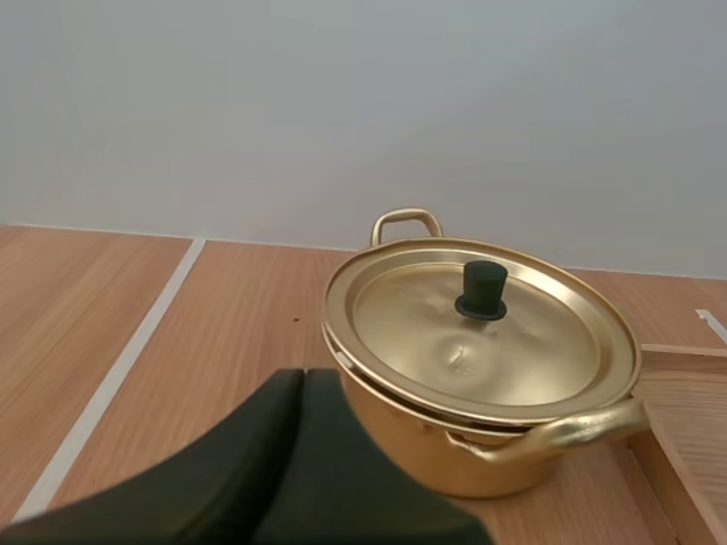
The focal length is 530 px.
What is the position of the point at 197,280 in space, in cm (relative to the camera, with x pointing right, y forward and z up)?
(-13.7, 43.8, -0.7)

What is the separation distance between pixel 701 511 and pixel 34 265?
0.49 meters

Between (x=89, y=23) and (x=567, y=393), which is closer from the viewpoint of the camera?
(x=567, y=393)

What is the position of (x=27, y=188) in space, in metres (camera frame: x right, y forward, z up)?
(-0.308, 0.481, 0.077)

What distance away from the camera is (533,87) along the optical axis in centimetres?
42.3

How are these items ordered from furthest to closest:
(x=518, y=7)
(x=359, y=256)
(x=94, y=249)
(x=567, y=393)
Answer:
(x=94, y=249)
(x=518, y=7)
(x=359, y=256)
(x=567, y=393)

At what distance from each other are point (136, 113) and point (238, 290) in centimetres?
17.4

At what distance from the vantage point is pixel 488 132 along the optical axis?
0.44 metres

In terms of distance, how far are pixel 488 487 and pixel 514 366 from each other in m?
0.06

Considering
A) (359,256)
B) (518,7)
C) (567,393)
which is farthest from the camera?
(518,7)

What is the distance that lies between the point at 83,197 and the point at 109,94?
0.341 feet

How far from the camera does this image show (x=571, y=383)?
0.824ft

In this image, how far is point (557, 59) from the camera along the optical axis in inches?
16.18

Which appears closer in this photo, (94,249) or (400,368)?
(400,368)

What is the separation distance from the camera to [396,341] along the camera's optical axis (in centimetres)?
26.8

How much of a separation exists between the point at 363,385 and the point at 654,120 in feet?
1.16

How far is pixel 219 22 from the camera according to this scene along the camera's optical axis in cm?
40.4

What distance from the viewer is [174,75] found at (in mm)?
427

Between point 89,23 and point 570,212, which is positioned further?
point 570,212

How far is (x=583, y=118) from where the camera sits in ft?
1.43

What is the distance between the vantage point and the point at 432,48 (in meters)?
0.41

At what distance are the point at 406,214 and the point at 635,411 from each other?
0.20 m

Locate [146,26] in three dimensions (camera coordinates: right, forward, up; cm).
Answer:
(-17.0, 40.7, 19.2)
